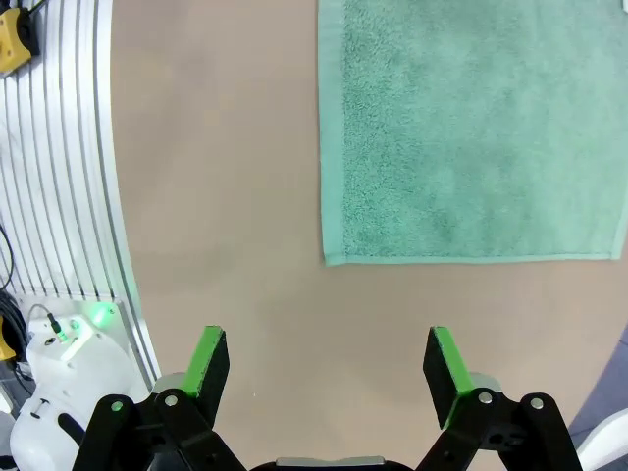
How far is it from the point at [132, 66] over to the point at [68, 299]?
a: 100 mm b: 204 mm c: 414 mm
c
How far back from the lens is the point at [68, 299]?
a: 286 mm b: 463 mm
b
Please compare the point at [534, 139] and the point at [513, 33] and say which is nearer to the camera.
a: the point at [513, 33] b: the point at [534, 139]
a
